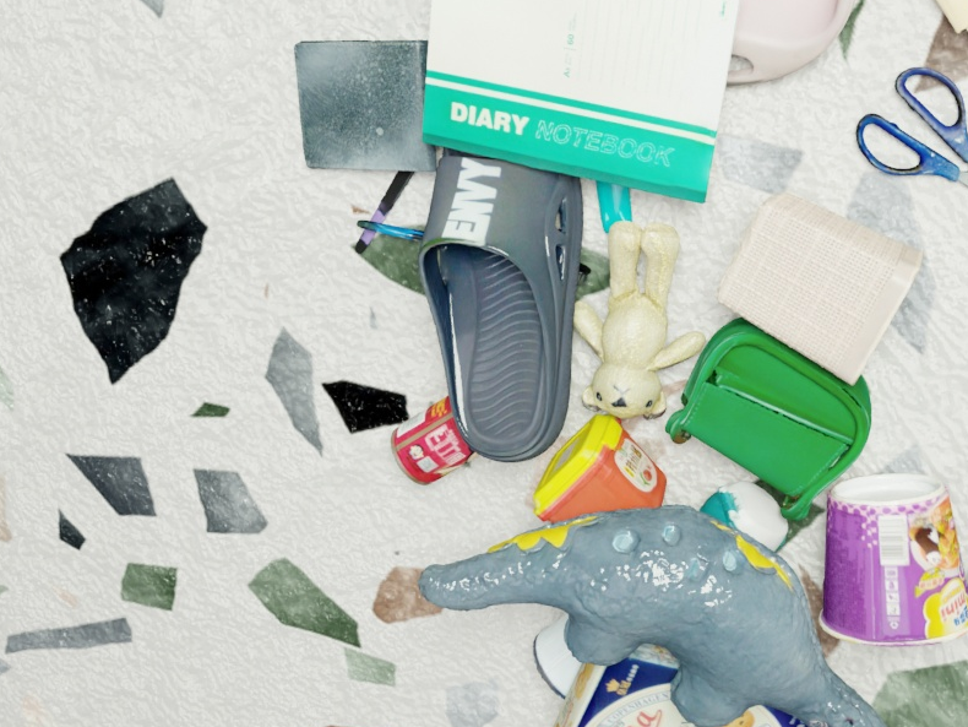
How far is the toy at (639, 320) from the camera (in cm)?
81.6
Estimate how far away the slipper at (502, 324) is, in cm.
79.9
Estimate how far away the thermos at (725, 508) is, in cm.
86.7
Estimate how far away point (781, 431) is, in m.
0.78
